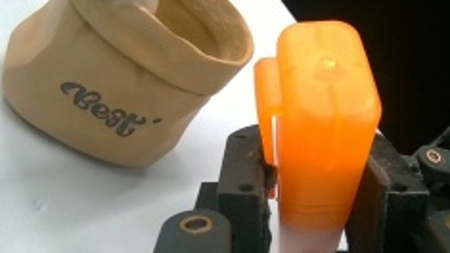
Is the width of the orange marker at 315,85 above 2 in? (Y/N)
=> N
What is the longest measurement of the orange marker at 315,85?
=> 1.8 in.
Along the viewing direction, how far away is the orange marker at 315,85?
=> I'd estimate 3.0 in.
